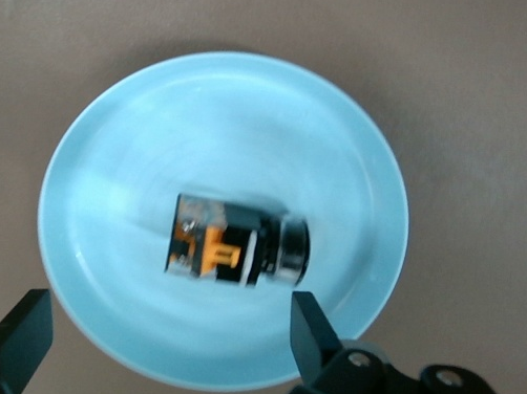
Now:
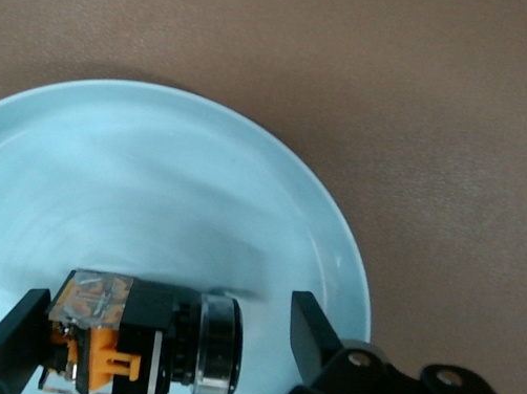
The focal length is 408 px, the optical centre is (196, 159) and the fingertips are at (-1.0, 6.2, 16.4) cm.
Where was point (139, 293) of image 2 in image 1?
[232, 210]
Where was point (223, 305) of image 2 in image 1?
[295, 221]
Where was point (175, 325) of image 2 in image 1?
[265, 227]
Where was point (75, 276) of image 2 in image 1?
[181, 198]
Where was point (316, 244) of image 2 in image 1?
[368, 176]
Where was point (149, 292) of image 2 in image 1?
[240, 210]
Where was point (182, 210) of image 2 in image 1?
[261, 148]
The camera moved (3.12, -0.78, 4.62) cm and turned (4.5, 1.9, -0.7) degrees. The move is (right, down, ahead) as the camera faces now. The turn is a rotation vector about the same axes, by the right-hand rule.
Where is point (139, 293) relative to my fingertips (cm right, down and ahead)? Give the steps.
Match in image 1: (232, 210)
Lens distortion: small
With the camera's turn undone = (232, 210) rotated by (-4.5, -1.9, 0.7) degrees = (218, 243)
Shift in x = 218 - 139 = 79 px
Pixels from centre = 218 - 196 = 22 px
Depth = (focal length * move right - pixels from centre * move ahead) / shift = (408 * 3.12 - 22 * 4.62) / 79 = (1272.96 - 101.64) / 79 = 1171.32 / 79 = 14.8 cm
Right of the camera = (x - centre x) * depth / focal length = (139 - 196) * 14.8 / 408 = -2.1 cm
Down from the camera = (y - centre y) * depth / focal length = (293 - 159) * 14.8 / 408 = 4.9 cm
Offset = (right, down, depth) - fingertips = (-2.1, 4.9, 14.8) - (-1.0, 6.2, 16.4) = (-1.1, -1.3, -1.6) cm
Between the fingers? maybe
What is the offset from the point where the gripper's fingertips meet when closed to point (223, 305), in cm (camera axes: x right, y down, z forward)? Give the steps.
Match in image 1: (295, 221)
Lens distortion: small
With the camera's turn undone = (295, 221) rotated by (-4.5, -1.9, 0.7) degrees = (281, 255)
Shift in x = 281 - 223 = 58 px
Pixels from centre = 281 - 196 = 85 px
Depth = (focal length * move right - pixels from centre * move ahead) / shift = (408 * 3.12 - 85 * 4.62) / 58 = (1272.96 - 392.7) / 58 = 880.26 / 58 = 15.2 cm
Right of the camera = (x - centre x) * depth / focal length = (223 - 196) * 15.2 / 408 = 1.0 cm
Down from the camera = (y - centre y) * depth / focal length = (305 - 159) * 15.2 / 408 = 5.4 cm
Offset = (right, down, depth) - fingertips = (1.0, 5.4, 15.2) - (-1.0, 6.2, 16.4) = (2.0, -0.8, -1.2) cm
Between the fingers? maybe
